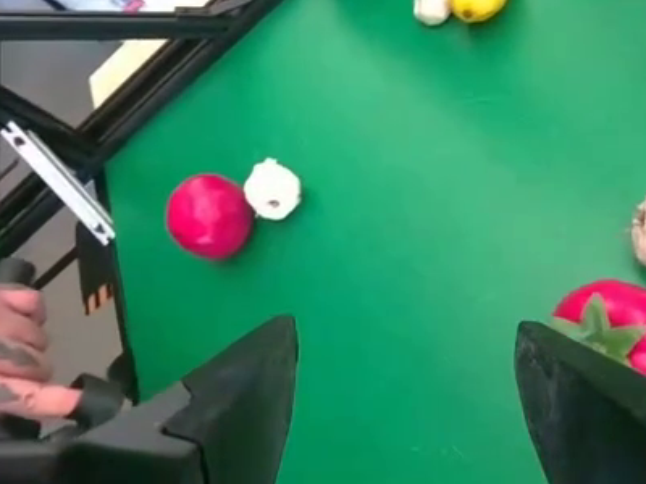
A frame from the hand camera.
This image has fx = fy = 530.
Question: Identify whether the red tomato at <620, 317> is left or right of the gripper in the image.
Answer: right

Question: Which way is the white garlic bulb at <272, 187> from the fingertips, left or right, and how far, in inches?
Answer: left: 3.2 inches

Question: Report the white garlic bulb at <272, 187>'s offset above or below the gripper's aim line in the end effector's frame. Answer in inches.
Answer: down: 1.7 inches

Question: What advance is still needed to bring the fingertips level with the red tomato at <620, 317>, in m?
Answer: 0.108 meters

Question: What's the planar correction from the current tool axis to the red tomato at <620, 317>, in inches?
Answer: right: 4.1 inches, down: 2.1 inches

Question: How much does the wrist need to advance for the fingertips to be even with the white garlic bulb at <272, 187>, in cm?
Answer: 30.3 centimeters

